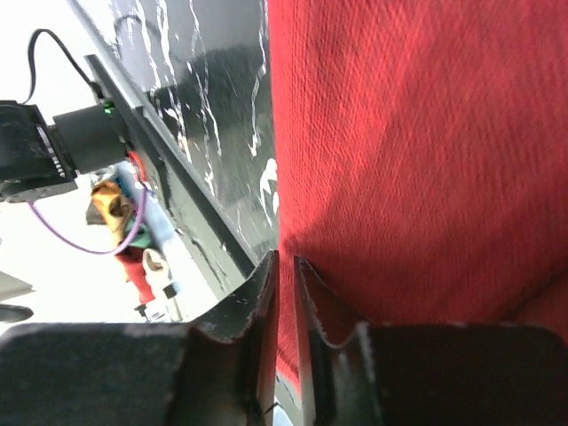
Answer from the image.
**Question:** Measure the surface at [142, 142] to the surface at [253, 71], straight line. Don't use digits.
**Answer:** two hundred thirty millimetres

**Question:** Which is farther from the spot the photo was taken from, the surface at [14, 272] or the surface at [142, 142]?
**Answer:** the surface at [14, 272]

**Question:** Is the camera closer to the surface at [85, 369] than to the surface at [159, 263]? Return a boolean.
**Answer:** true

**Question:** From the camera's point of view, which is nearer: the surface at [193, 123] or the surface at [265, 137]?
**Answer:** the surface at [265, 137]

